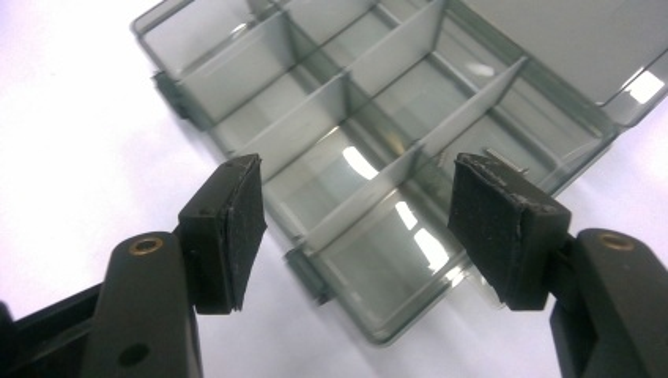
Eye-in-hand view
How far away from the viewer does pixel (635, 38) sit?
0.185 metres
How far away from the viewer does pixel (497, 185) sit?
0.082 metres
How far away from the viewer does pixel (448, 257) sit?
0.166 metres
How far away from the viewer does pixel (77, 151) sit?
0.205 metres
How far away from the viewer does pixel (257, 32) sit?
0.166 metres
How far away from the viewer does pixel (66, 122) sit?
0.213 metres
